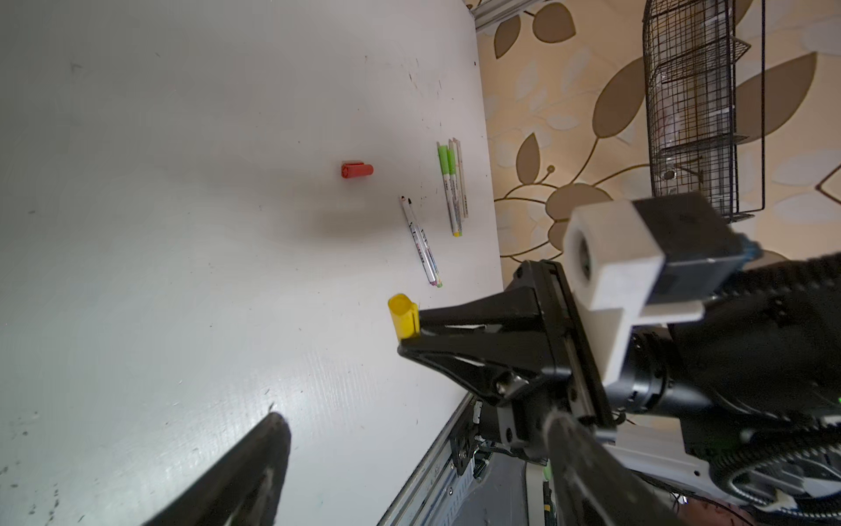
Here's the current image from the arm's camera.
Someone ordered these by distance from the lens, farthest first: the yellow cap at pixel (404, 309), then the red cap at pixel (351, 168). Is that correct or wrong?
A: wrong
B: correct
A
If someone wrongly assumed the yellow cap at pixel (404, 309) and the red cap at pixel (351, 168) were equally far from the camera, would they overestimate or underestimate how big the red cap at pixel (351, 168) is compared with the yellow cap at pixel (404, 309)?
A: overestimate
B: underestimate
B
